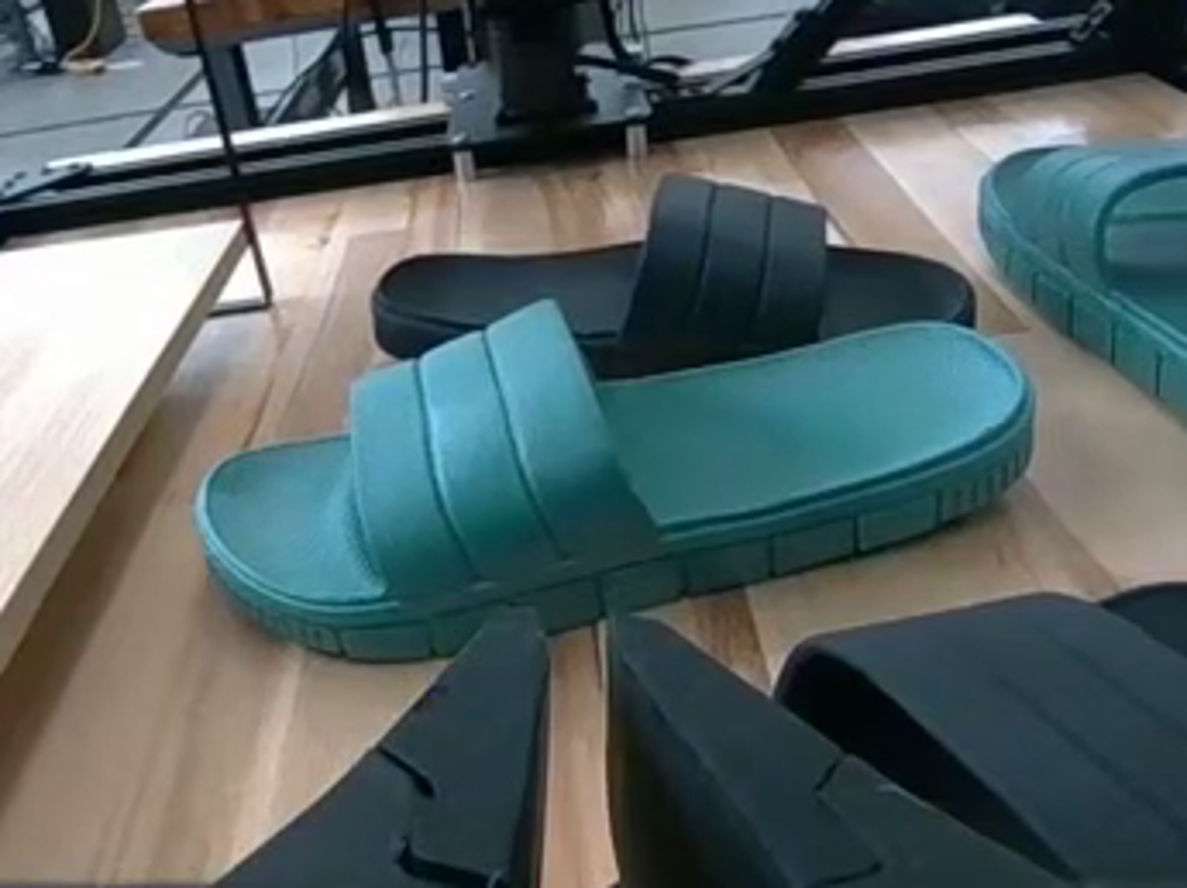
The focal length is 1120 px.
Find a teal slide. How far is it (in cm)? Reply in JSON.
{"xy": [538, 487], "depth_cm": 30.3}
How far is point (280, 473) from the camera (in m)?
0.377
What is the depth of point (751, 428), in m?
0.346
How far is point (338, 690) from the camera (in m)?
0.321
